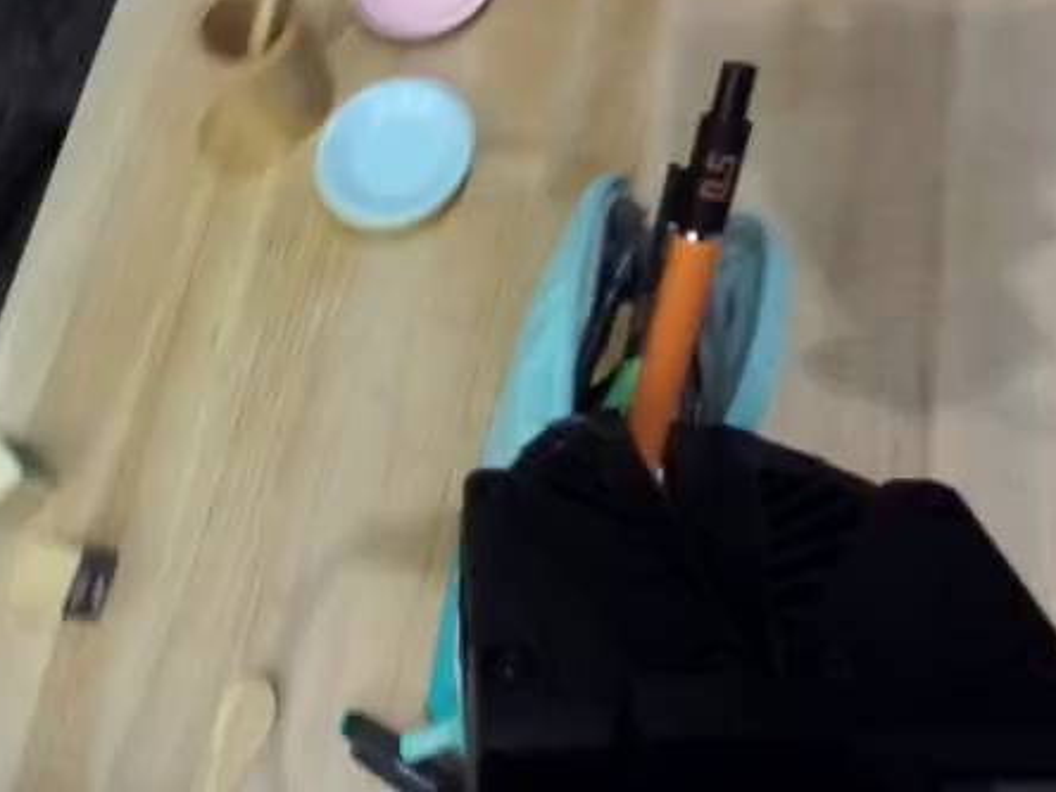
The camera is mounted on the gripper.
Tell me how wide the light-blue dish at pixel 396,139 is.
Answer:
78 mm
Estimate how far from the lens the light-blue dish at pixel 396,139 is.
Answer:
437 mm
